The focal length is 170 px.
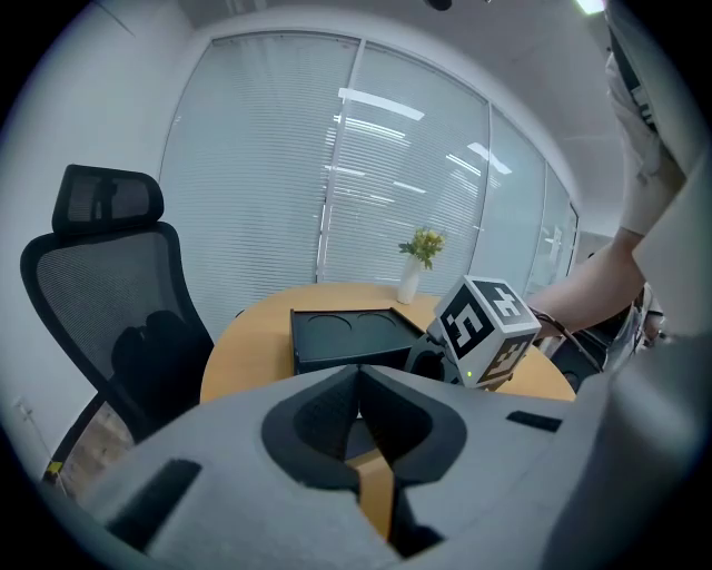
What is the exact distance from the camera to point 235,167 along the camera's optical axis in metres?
0.65

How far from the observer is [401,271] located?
1.04 m

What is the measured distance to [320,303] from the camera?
0.56m

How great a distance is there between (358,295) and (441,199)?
2.717ft

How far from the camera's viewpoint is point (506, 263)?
1238mm

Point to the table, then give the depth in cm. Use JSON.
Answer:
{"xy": [240, 357], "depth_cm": 27.0}

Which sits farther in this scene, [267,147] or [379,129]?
[379,129]

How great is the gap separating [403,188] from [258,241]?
2.805ft

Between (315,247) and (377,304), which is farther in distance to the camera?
(315,247)

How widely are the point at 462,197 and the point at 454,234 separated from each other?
0.860 feet

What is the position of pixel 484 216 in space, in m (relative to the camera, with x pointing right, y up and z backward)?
(0.958, 0.518, -1.030)

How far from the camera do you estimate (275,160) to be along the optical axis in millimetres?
694

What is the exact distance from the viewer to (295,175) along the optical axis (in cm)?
74.4

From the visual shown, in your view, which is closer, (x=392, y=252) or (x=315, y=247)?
(x=315, y=247)

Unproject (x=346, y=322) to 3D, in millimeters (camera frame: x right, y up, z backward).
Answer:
(-20, -73, -326)

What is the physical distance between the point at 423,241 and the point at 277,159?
818 millimetres

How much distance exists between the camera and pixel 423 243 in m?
0.62

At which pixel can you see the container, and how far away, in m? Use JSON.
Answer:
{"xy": [333, 333], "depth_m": 0.284}

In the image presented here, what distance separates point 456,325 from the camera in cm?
14.6
